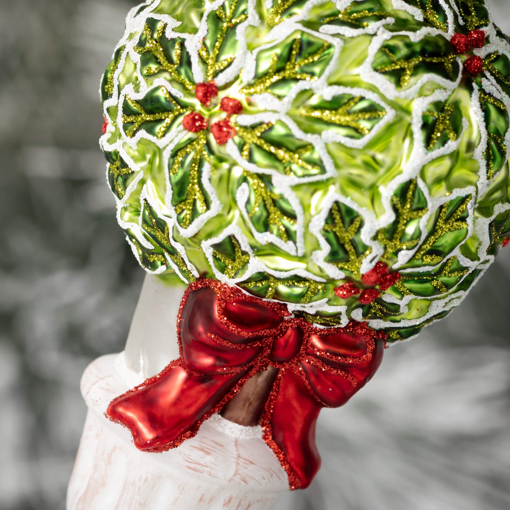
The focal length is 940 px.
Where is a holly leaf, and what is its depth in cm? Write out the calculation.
Location: (189, 177)
Opposite edges: (186, 227), (191, 133)
Apparent span = √((191 − 186)² + (227 − 133)²) = 94 px
Actual span ≈ 1.3 cm
Depth = focal length × actual span ÷ apparent span = 940 × 1.3 ÷ 94 = 13.0 cm
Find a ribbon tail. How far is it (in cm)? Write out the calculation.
Location: (169, 406)
Opposite edges: (123, 425), (242, 375)
Apparent span = √((242 − 123)² + (425 − 375)²) = 129 px
Actual span ≈ 2.1 cm
Depth = focal length × actual span ÷ apparent span = 940 × 2.1 ÷ 129 = 15.3 cm
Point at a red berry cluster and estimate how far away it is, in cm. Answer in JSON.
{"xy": [370, 281], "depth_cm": 13.2}
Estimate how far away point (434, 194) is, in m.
0.128
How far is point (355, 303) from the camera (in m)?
0.137
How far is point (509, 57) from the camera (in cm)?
13.8
